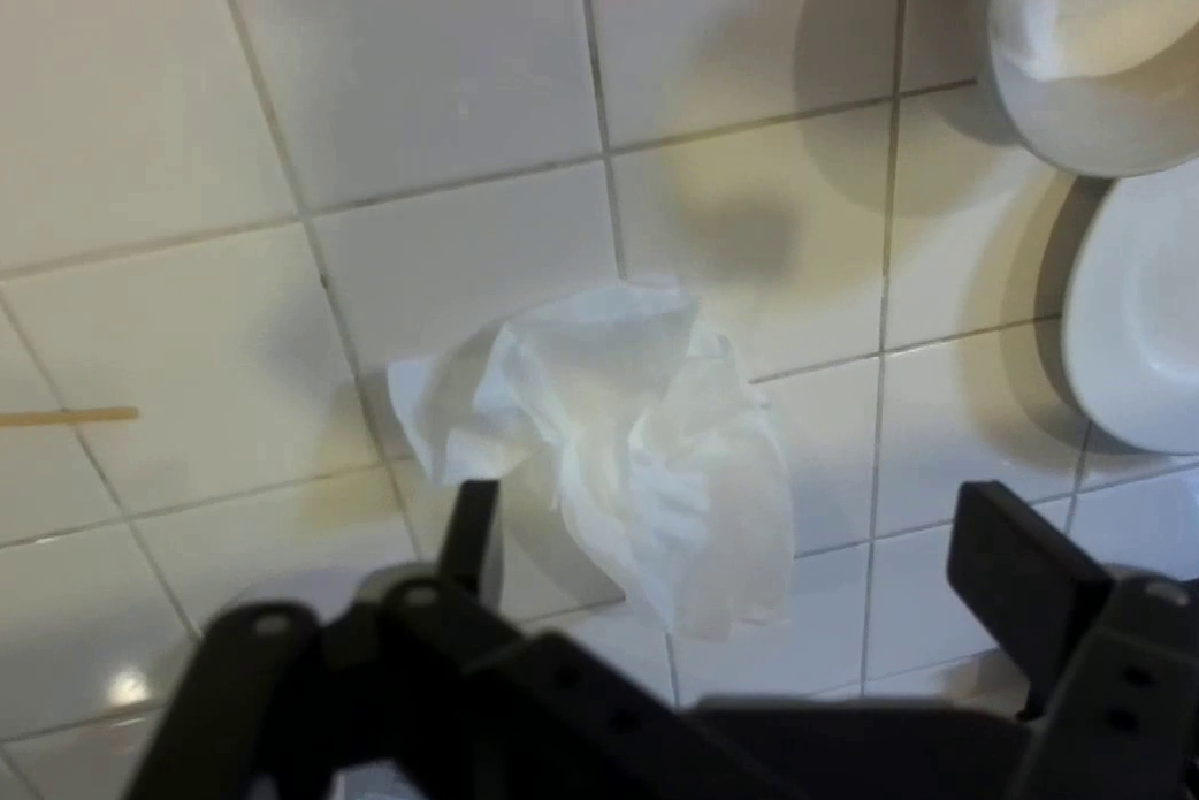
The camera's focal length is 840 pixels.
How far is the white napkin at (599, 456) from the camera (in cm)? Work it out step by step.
Real size ≈ 15.4 cm
Opposite edges: (539, 306), (670, 632)
Size in the image = √((670 − 539)² + (632 − 306)²) = 351 px
Distance from the camera = focal length × real size / size in the image = 840 × 15.4 / 351 = 36.9 cm
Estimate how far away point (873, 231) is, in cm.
34.2
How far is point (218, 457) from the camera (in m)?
0.350
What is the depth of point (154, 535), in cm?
36.5
